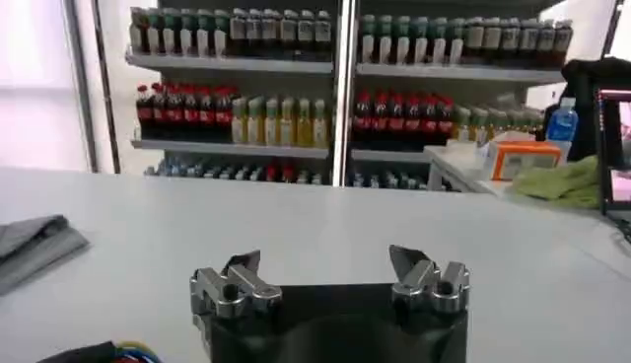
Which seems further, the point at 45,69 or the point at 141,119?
the point at 45,69

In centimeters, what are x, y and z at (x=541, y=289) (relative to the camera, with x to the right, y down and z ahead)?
(25.2, 11.5, 36.7)

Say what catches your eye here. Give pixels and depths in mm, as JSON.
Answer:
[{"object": "shirt", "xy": [35, 247], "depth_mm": 401}]

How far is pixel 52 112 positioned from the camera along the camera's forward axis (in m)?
2.085

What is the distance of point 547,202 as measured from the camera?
0.664m

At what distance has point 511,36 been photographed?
1.303m

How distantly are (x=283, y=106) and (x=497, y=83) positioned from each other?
3.552 feet

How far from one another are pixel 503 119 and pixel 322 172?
2.696 feet

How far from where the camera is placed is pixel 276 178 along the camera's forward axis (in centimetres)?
148.5

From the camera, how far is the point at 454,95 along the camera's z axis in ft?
5.399

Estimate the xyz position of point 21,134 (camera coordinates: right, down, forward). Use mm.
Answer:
(-1971, -351, 2136)

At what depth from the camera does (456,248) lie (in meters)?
0.457

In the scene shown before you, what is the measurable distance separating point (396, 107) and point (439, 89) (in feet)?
1.312

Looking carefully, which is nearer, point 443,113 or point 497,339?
point 497,339

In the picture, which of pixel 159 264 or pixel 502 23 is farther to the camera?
pixel 502 23

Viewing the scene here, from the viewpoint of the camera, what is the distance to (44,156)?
2175mm

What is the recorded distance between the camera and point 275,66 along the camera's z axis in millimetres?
1371

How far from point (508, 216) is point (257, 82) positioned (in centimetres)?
141.2
